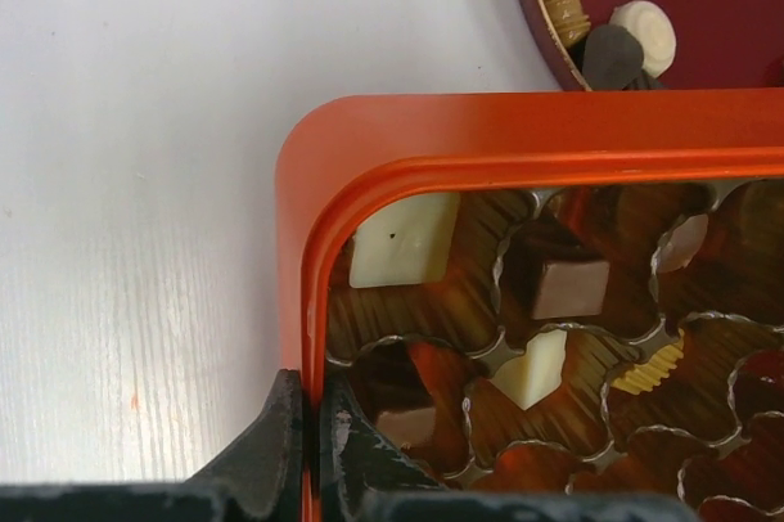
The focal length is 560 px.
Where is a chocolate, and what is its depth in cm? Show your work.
Pixel: (553, 270)
Edge pixels: (511, 241), (597, 313)
Size in the image = sqrt((597 - 511)^2 + (313 - 241)^2) = 112 px
Real size ≈ 3.2 cm
Distance from the camera = focal length * real size / size in the image = 560 * 3.2 / 112 = 16.0 cm
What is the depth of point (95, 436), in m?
0.261
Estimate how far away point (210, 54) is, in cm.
25.0
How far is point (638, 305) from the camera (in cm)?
16.5
